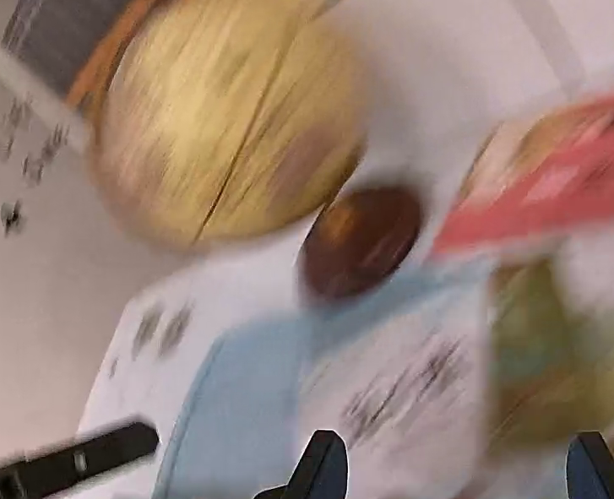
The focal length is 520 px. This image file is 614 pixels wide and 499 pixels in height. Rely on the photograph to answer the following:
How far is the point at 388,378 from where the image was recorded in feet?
1.03

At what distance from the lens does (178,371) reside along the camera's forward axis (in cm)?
59.0

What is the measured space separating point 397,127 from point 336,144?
0.510 feet

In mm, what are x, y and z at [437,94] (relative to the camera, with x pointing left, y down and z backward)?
(-110, -141, -443)

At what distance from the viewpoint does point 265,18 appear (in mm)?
311

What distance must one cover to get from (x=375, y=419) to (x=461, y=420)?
6.1 cm

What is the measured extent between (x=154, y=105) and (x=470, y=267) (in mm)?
225

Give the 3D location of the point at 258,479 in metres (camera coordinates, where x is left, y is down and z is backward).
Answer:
(0.042, 0.162, -0.352)

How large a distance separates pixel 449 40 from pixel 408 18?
1.55 inches

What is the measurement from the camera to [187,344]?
2.034 feet

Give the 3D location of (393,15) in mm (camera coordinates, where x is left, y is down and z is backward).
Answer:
(-60, -194, -398)

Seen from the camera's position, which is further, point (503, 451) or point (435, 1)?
point (435, 1)

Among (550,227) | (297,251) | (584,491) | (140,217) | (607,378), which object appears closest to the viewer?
(584,491)

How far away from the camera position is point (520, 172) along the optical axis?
13.24 inches

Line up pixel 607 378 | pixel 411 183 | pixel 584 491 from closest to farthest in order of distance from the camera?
pixel 584 491 < pixel 607 378 < pixel 411 183

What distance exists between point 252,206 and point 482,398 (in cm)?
18.6

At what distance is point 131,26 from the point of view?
1.598ft

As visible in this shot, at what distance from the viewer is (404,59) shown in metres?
0.43

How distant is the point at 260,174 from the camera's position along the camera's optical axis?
32.3 cm

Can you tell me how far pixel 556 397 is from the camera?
21.6 cm

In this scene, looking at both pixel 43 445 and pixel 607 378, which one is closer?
pixel 607 378

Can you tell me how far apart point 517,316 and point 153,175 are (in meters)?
0.24

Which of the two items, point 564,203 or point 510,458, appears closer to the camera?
point 510,458
